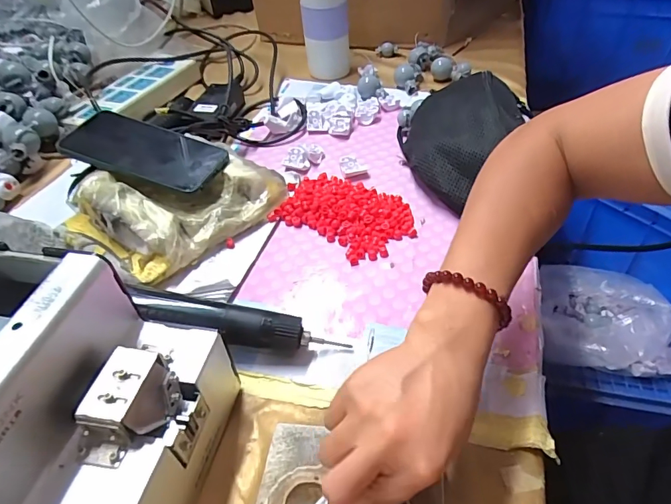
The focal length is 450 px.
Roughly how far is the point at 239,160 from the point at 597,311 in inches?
28.31

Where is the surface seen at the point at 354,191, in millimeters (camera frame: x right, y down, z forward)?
(23, -72, 530)

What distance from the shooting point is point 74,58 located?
0.875m

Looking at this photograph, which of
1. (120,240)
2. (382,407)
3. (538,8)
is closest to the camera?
(382,407)

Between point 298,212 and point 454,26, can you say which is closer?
point 298,212

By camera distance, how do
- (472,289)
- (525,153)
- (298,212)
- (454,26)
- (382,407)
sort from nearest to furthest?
(382,407), (472,289), (525,153), (298,212), (454,26)

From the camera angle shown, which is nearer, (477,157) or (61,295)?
(61,295)

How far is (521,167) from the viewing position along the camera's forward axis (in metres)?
0.314

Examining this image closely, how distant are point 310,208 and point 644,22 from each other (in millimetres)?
1487

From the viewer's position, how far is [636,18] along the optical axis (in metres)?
1.343

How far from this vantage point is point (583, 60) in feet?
4.413

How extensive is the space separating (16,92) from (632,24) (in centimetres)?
164.0

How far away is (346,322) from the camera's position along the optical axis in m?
0.403

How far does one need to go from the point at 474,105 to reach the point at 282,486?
44.2 cm

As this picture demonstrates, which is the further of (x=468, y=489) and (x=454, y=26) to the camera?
(x=454, y=26)

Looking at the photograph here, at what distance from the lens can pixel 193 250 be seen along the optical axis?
457 mm

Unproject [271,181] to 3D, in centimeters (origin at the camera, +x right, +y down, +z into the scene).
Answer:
(-7.3, -8.2, 52.5)

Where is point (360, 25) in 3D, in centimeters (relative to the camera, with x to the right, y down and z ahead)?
(5.2, -46.4, 90.1)

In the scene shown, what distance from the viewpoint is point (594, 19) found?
133.6 cm

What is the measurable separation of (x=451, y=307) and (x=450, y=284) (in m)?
0.017

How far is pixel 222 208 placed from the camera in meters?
0.487

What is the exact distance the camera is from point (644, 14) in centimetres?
134.1

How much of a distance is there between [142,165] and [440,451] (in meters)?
0.428
